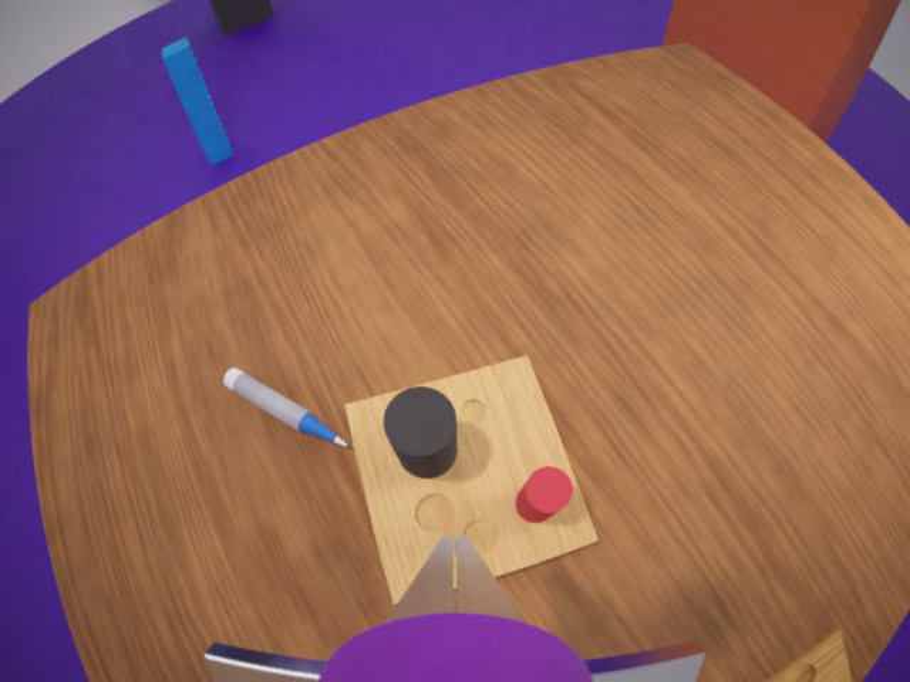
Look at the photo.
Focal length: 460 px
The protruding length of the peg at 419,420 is 64 mm.
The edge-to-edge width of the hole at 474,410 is 18 mm.
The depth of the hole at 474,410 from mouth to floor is 3 mm.
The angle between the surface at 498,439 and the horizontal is 0 deg.
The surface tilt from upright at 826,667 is 90 deg.
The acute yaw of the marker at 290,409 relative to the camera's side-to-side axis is 27 deg.
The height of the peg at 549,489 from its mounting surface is 53 mm.
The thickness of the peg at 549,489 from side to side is 28 mm.
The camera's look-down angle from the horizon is 61 deg.
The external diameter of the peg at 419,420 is 42 mm.
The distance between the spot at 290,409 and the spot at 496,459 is 155 mm.
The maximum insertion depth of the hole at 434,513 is 5 mm.
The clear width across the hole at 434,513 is 27 mm.
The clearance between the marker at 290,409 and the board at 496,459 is 5 mm.
